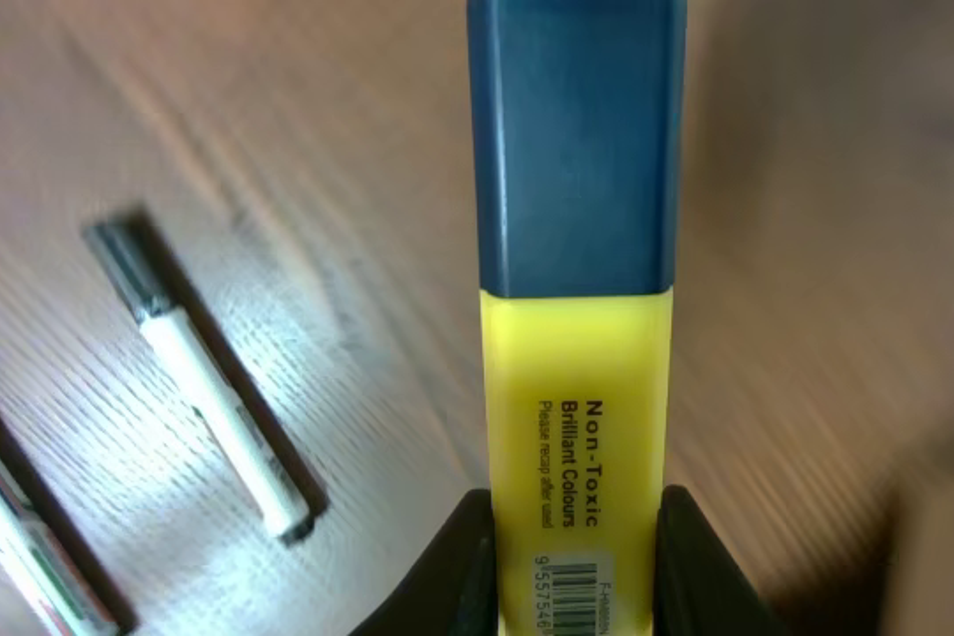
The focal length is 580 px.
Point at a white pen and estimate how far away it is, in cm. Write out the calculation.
Position in the image: (193, 370)
Edge pixels: (101, 223), (299, 537)
Size in the image = √((299 - 101)² + (537 - 223)²) = 371 px
True size ≈ 14.1 cm
Distance from the camera = focal length × true size / size in the image = 580 × 14.1 / 371 = 22.0 cm
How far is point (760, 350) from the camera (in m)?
0.247
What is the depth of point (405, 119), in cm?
21.3
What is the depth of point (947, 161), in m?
0.242
